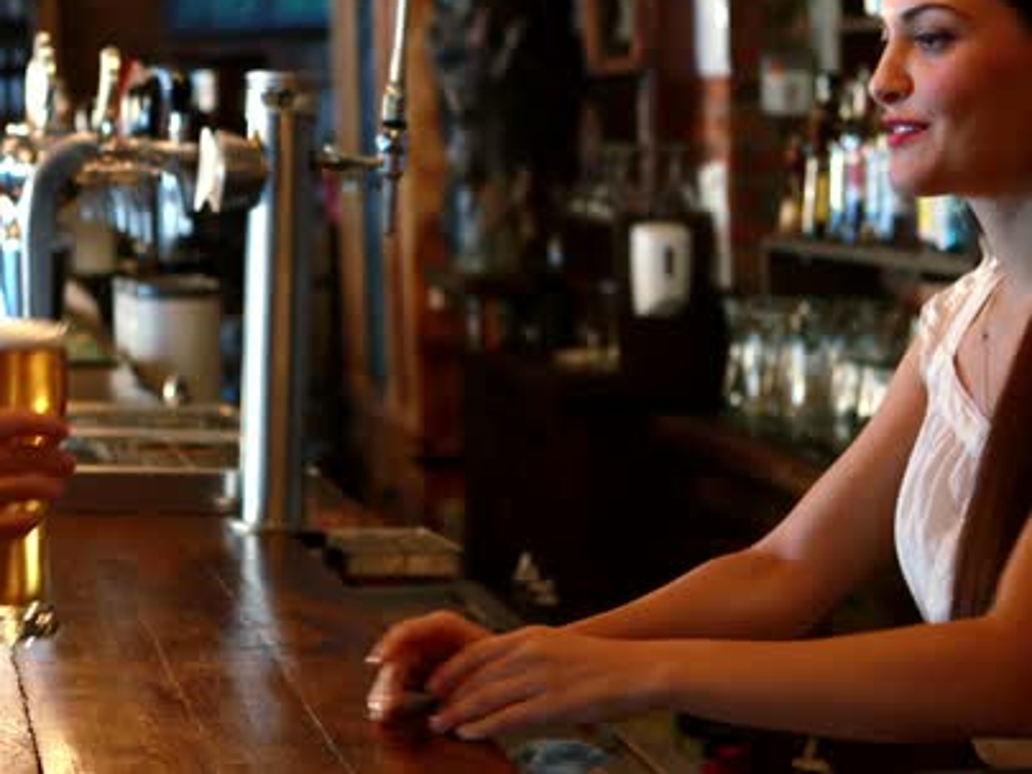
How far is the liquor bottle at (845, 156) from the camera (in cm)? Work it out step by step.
Opposite edges: (852, 78), (842, 240)
Actual size ≈ 36.5 cm
Size in pixels = sqrt((852 - 842)^2 + (240 - 78)^2) = 162 px
Focal length ≈ 2120 px
Distance from the camera = focal length * actual size / size in pixels = 2120 * 36.5 / 162 = 477.7 cm
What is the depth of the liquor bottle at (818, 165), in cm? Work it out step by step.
Opposite edges: (825, 72), (813, 237)
Actual size ≈ 38.4 cm
Size in pixels = sqrt((825 - 813)^2 + (237 - 72)^2) = 165 px
Distance from the camera = focal length * actual size / size in pixels = 2120 * 38.4 / 165 = 493.4 cm
